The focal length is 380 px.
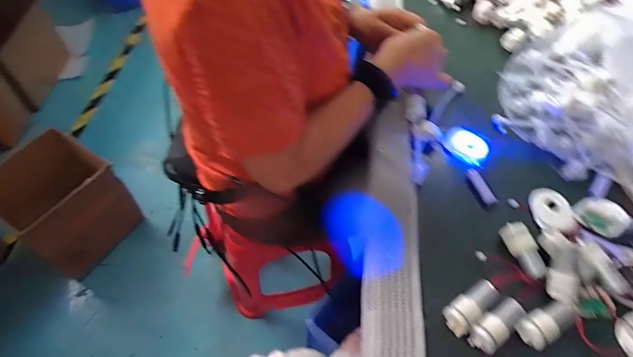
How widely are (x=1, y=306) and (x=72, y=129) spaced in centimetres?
79.6

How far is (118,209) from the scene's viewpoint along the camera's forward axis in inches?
47.70

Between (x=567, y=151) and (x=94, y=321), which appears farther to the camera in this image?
(x=94, y=321)

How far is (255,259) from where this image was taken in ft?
2.829

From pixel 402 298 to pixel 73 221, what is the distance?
3.594 feet

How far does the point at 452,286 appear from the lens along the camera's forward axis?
46.8cm

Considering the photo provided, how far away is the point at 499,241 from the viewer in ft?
1.559

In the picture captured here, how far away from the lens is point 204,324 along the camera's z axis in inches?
45.55

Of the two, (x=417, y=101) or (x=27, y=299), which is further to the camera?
(x=27, y=299)

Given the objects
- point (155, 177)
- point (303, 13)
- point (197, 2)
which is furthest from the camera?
point (155, 177)

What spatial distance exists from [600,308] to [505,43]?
44.7 cm

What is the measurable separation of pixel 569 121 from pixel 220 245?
65.8cm

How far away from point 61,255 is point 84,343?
29.8 centimetres

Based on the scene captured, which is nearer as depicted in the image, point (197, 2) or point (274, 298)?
point (197, 2)

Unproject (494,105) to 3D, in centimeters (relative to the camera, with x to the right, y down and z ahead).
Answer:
(27.6, -11.3, 58.6)

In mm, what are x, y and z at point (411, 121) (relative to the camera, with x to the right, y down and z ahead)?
(138, -83, 550)

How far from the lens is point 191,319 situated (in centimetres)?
115.9

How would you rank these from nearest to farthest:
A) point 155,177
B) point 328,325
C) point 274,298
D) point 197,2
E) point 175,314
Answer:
point 197,2
point 328,325
point 274,298
point 175,314
point 155,177

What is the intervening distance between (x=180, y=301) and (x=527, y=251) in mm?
1036

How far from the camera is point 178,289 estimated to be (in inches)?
46.65

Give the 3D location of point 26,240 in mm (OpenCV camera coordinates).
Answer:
(-879, 188, 1146)

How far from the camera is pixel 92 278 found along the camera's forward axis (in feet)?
3.974

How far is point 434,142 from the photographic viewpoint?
552 mm
